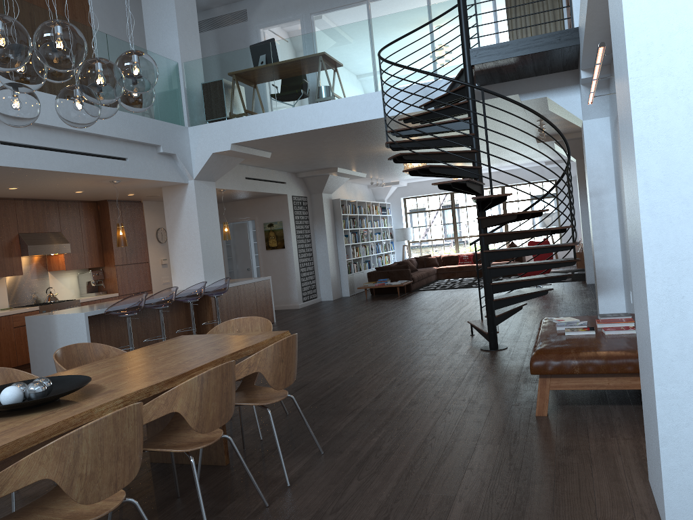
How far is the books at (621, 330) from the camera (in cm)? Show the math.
Edges: (602, 331), (635, 330)
True size ~ 26.2 cm
Apparent size = sqrt((635 - 602)**2 + (331 - 330)**2) = 33 px
Focal length ~ 600 px
Distance from the camera = focal length * true size / apparent size = 600 * 26.2 / 33 = 476.4 cm
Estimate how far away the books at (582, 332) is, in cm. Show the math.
Edges: (565, 331), (595, 330)
True size ~ 24.2 cm
Apparent size = sqrt((595 - 565)**2 + (331 - 330)**2) = 30 px
Distance from the camera = focal length * true size / apparent size = 600 * 24.2 / 30 = 484.0 cm
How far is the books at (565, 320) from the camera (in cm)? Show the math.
Edges: (553, 321), (579, 319)
True size ~ 23.9 cm
Apparent size = sqrt((579 - 553)**2 + (321 - 319)**2) = 26 px
Distance from the camera = focal length * true size / apparent size = 600 * 23.9 / 26 = 551.5 cm
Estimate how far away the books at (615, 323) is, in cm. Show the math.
Edges: (596, 323), (634, 322)
True size ~ 31.7 cm
Apparent size = sqrt((634 - 596)**2 + (323 - 322)**2) = 38 px
Distance from the camera = focal length * true size / apparent size = 600 * 31.7 / 38 = 500.5 cm
